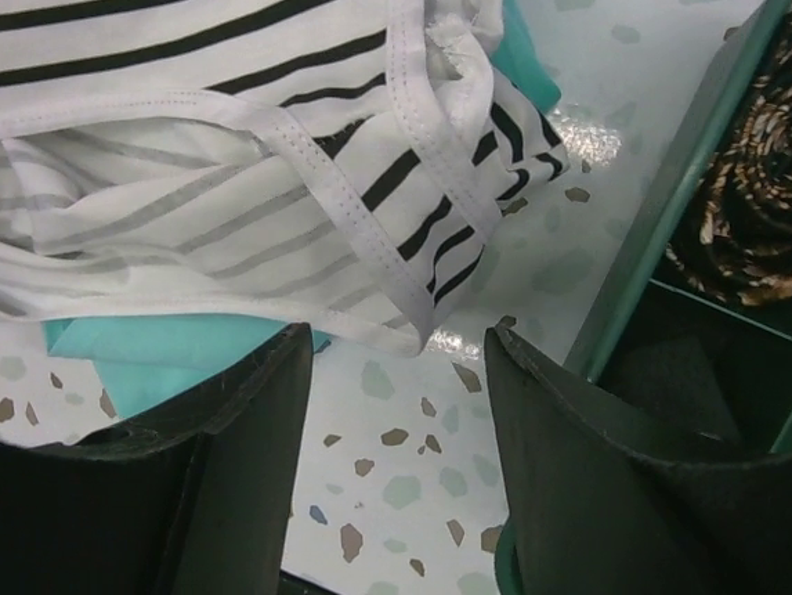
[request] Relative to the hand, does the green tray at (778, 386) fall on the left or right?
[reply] right
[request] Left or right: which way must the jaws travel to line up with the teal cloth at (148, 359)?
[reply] left
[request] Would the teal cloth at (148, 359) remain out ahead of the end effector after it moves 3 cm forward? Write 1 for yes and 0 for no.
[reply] 1
